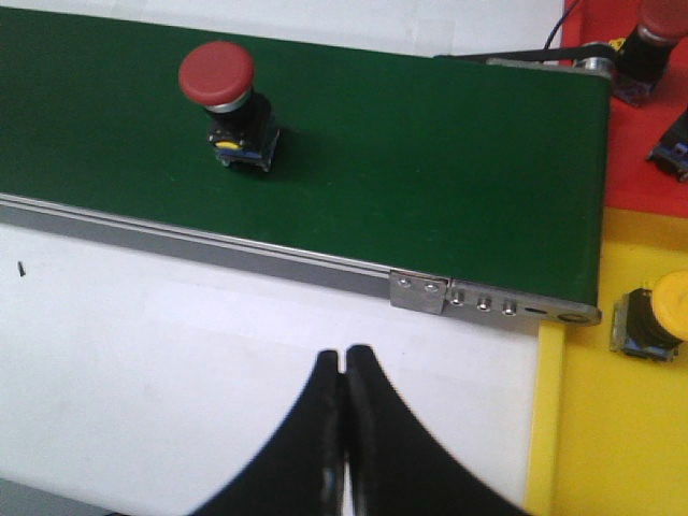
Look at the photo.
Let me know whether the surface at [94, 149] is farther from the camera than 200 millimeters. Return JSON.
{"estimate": true}
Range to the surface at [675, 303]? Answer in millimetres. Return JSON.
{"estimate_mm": 268}
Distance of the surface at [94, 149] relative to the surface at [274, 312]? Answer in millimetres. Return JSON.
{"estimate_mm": 157}
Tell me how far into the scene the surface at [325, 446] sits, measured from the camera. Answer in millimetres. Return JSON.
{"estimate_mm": 76}
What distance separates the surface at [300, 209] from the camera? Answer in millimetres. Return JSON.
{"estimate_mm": 313}
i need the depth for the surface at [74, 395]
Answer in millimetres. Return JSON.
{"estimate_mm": 357}
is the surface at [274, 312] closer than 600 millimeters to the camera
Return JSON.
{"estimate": true}
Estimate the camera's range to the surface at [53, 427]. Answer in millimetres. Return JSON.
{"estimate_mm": 350}
